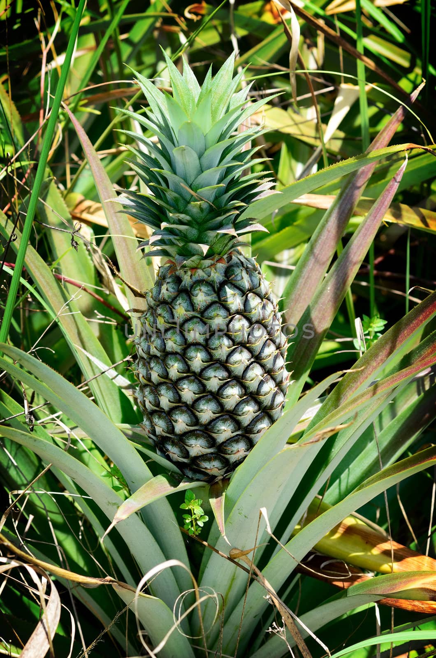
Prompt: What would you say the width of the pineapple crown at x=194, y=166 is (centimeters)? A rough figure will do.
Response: about 11 cm

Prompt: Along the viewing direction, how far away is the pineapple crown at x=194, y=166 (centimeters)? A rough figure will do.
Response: about 50 cm

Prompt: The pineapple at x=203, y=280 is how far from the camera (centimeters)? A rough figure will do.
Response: about 51 cm

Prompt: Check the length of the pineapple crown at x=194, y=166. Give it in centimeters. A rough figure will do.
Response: about 15 cm

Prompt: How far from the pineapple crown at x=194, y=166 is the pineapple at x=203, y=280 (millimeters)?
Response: about 85 mm

